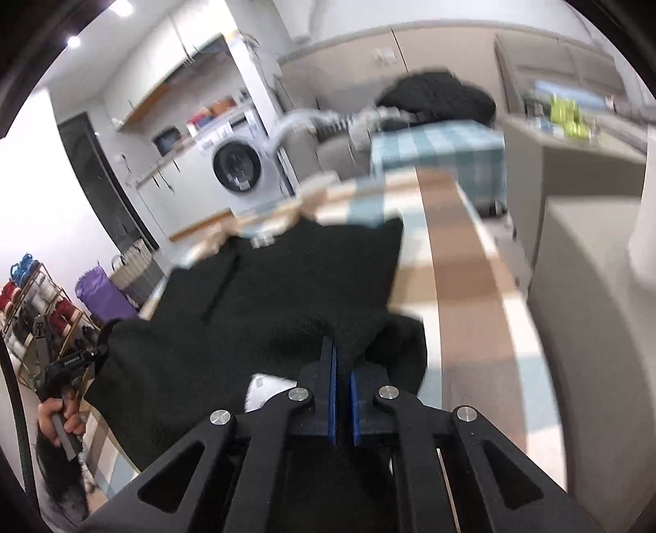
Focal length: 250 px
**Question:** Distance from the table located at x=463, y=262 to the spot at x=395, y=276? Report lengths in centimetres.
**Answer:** 8.5cm

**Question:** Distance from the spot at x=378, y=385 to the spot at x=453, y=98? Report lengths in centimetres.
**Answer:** 171.0cm

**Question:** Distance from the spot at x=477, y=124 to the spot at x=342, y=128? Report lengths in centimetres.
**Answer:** 100.2cm

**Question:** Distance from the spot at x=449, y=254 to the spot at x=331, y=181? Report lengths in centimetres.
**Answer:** 150.5cm

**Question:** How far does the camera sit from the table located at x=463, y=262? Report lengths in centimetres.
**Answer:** 27.1cm

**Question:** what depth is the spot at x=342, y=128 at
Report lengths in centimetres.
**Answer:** 166.5cm

